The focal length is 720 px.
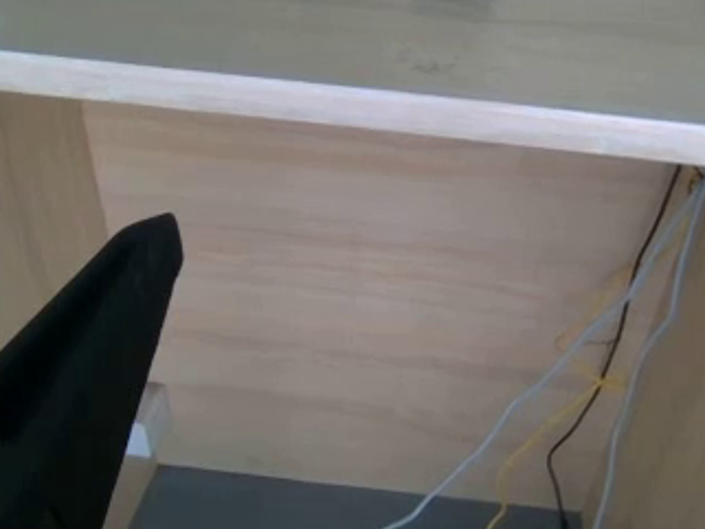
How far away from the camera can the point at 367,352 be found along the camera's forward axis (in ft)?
3.280

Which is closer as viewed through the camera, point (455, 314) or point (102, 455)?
point (102, 455)

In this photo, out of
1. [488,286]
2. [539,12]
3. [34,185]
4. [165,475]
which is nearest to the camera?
[539,12]

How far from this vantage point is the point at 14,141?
716 millimetres

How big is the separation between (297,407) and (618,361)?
47.3cm

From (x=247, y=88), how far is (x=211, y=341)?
0.786 metres

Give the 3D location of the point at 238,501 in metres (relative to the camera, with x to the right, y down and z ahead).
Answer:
(-0.185, 0.383, 1.155)

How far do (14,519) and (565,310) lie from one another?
88.0 centimetres

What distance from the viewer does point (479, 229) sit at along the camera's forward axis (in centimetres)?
85.4

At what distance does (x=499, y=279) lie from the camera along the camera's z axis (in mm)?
892

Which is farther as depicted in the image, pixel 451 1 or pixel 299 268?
pixel 299 268

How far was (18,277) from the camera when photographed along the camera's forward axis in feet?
2.485

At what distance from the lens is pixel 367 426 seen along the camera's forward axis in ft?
3.567

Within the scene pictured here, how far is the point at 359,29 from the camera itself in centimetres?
34.1

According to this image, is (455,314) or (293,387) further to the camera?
(293,387)

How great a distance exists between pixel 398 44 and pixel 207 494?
3.272 ft

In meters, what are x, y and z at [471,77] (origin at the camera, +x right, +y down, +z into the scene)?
(0.049, -0.077, 0.297)

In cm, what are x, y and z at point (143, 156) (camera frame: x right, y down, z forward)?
(-24.6, -12.5, 85.7)

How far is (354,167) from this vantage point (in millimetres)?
832

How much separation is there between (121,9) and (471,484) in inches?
37.20

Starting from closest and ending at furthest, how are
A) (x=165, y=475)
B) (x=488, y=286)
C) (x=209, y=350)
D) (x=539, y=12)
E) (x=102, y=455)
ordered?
(x=102, y=455) < (x=539, y=12) < (x=488, y=286) < (x=209, y=350) < (x=165, y=475)

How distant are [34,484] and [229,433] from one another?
43.87 inches

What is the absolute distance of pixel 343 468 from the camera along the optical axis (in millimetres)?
1156
